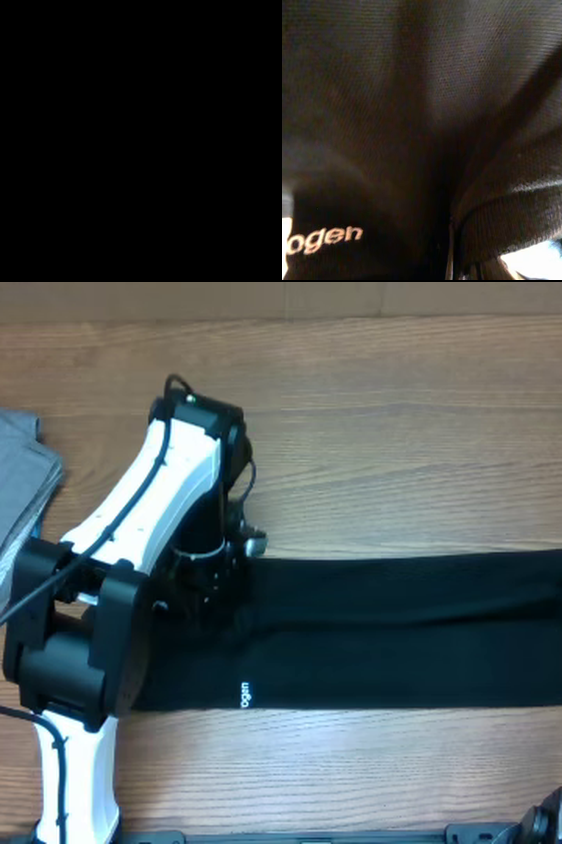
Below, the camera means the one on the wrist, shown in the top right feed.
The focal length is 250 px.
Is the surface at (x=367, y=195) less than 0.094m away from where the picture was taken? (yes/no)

no

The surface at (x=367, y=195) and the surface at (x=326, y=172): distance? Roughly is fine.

0.03m

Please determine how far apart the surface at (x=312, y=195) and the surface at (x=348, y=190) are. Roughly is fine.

0.02m

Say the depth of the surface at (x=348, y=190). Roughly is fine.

0.16m

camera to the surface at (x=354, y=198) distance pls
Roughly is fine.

0.16m

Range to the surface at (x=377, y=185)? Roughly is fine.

0.16m

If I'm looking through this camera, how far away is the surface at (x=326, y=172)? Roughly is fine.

0.16m

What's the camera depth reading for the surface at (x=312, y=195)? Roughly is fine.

0.17m

